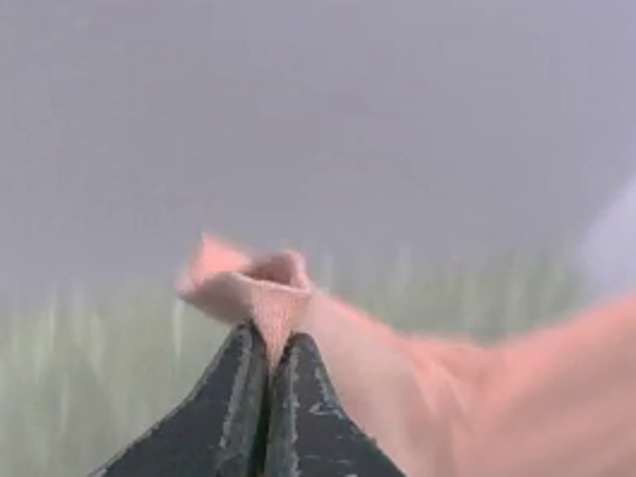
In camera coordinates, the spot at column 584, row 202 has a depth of 98.5 cm.
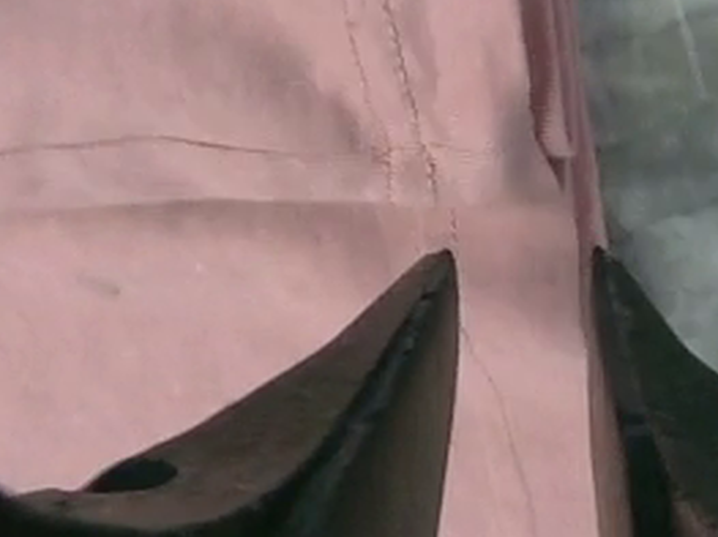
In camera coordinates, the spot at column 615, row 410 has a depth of 9.1 cm.
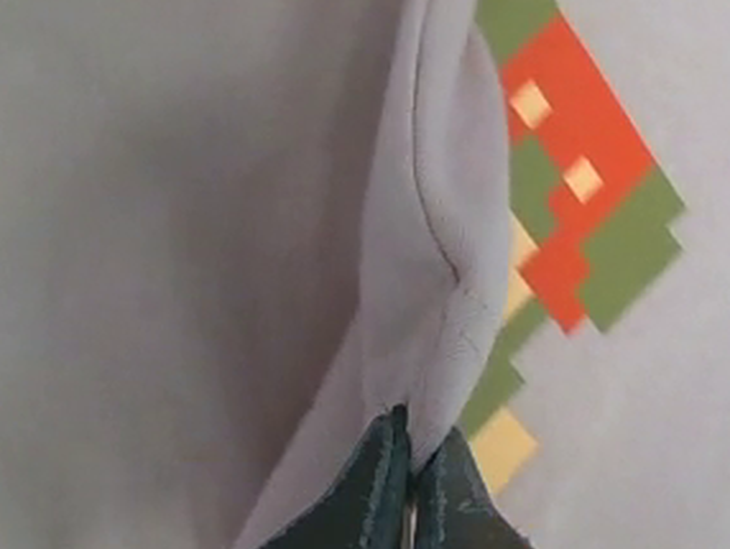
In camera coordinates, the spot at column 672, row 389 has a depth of 23.0 cm.
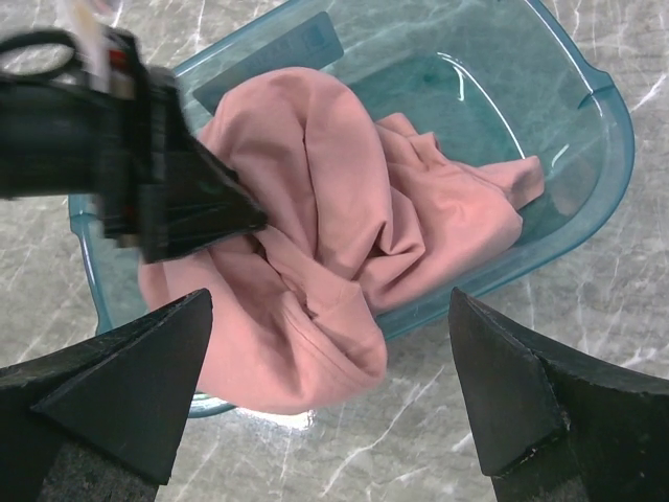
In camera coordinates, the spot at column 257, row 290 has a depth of 25.0 cm.
